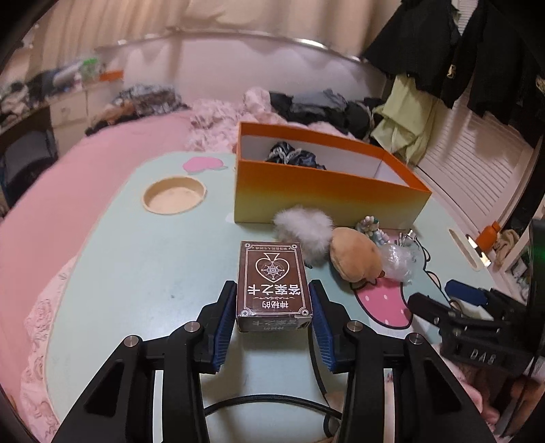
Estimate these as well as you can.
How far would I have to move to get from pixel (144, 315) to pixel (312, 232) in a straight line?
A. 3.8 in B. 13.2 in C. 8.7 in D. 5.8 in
D
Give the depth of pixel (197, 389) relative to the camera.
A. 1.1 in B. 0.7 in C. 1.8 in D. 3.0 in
C
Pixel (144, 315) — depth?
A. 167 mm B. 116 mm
B
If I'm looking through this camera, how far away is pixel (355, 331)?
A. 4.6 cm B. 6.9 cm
B
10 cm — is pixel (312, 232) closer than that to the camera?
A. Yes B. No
B
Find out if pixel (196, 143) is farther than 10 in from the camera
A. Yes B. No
A
